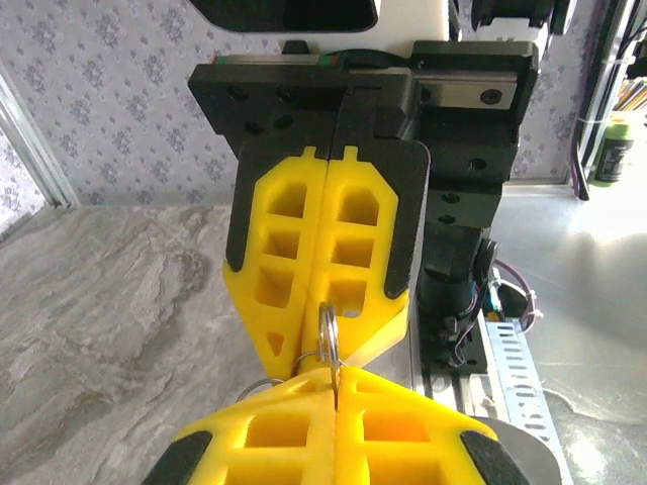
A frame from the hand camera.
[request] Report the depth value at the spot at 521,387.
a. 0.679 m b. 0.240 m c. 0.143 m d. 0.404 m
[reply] d
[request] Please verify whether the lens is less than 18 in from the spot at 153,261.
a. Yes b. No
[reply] b
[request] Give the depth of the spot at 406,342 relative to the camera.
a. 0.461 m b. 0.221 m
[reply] a
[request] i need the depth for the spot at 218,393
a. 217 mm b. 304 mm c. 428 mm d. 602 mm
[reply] c
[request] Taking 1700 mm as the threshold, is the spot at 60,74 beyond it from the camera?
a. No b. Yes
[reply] a
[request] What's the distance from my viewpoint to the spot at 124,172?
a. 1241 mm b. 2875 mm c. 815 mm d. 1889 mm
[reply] c
